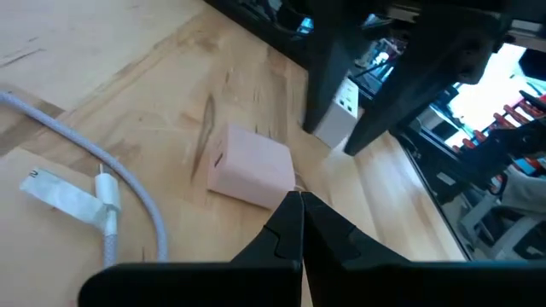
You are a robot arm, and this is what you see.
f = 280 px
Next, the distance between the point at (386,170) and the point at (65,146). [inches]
13.2 inches.

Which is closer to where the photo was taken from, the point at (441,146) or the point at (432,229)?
The point at (432,229).

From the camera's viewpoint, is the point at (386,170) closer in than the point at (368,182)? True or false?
False.

